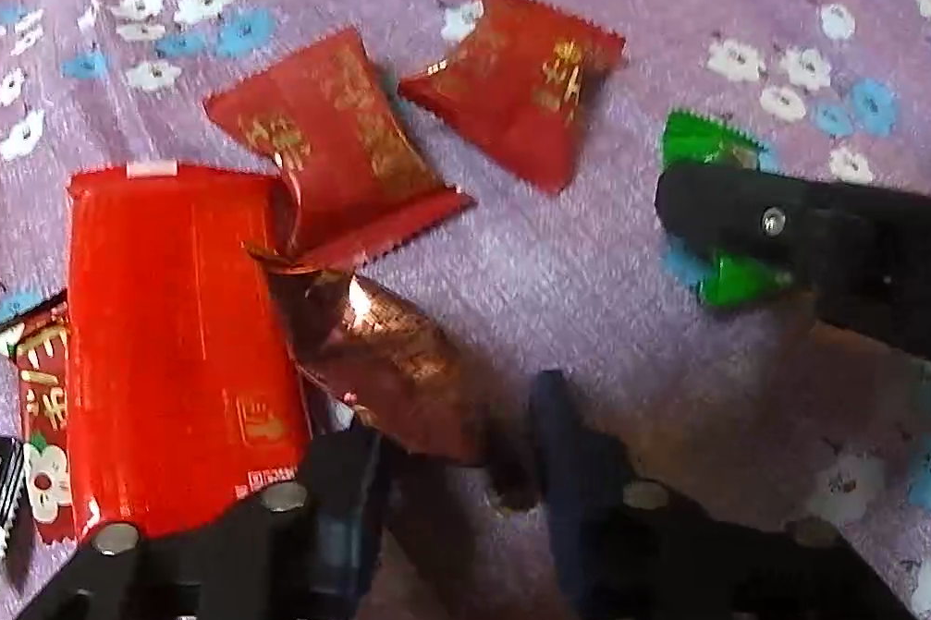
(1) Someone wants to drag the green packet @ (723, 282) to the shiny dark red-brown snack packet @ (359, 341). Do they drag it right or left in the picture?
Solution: Left
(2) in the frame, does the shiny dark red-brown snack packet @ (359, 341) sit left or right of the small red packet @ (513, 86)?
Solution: Left
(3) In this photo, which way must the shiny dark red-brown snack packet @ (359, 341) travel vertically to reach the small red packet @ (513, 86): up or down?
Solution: Up
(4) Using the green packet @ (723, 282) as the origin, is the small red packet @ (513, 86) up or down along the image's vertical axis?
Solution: Up
